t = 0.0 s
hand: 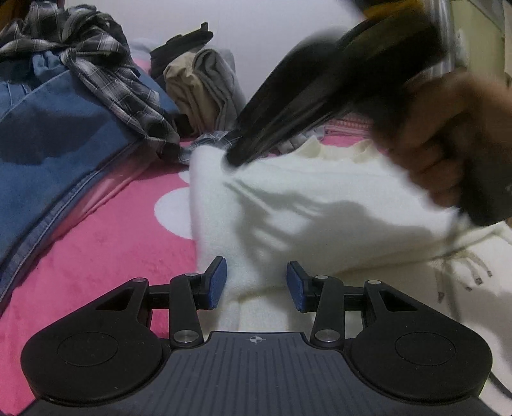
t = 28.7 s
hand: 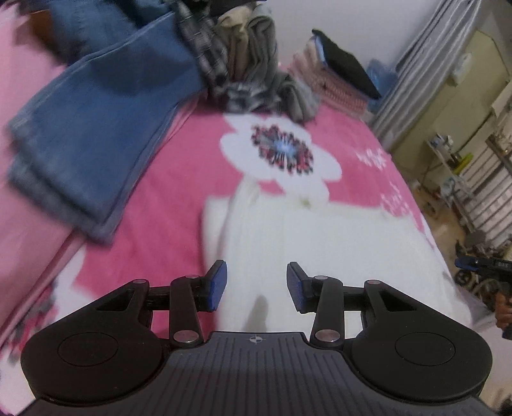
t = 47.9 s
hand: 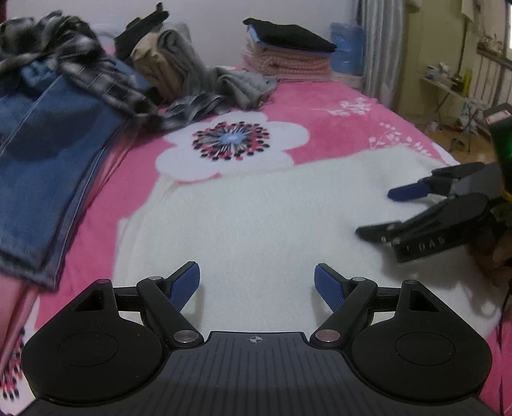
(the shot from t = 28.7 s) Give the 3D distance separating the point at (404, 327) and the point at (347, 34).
1851 mm
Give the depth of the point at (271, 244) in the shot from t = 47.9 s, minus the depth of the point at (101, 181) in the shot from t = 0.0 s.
-47 mm
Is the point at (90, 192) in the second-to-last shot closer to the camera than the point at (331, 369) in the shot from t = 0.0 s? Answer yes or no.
no
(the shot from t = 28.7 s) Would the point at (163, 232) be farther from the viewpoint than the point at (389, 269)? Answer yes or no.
no
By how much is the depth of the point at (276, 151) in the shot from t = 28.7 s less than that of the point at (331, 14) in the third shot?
818 mm
